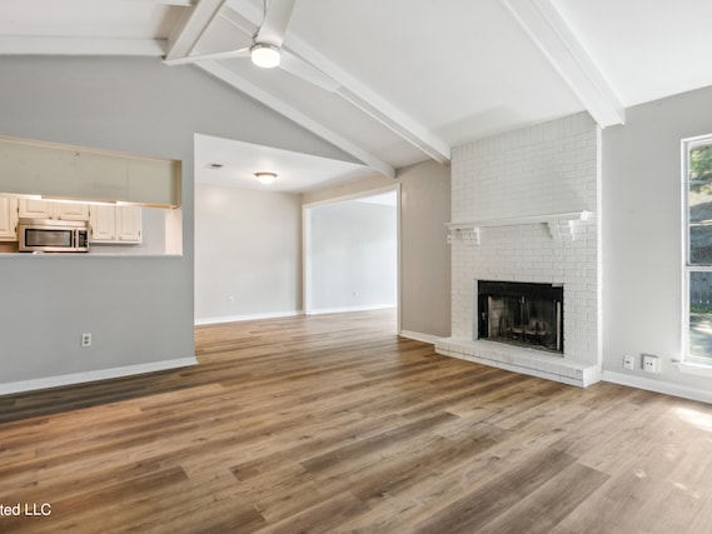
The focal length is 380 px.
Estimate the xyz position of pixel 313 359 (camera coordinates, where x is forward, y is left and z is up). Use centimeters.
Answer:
(460, 52, -112)

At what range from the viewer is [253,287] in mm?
7814

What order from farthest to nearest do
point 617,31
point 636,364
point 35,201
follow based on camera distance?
point 35,201 > point 636,364 > point 617,31

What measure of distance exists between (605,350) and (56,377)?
17.6 ft

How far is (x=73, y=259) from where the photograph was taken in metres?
3.65

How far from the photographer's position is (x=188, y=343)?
4.33 meters

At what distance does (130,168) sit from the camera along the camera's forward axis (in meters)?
4.07

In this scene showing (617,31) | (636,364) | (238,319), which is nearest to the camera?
(617,31)

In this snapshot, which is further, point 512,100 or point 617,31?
point 512,100

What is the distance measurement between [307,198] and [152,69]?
176 inches

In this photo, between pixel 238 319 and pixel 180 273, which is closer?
pixel 180 273

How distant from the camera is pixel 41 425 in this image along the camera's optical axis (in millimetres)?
2696

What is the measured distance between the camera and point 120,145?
387cm

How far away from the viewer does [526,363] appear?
4.07m

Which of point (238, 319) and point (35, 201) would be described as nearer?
point (35, 201)

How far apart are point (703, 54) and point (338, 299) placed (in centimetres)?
711

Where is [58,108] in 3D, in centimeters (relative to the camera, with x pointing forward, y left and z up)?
(356, 285, 152)

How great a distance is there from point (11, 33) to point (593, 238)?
5.64m

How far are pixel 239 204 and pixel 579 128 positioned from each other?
591 cm

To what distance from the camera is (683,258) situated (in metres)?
3.45

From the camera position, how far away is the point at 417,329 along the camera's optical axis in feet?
19.3

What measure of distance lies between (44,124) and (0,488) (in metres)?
3.14

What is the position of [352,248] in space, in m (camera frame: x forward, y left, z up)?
(9.25, 0.10, 0.45)
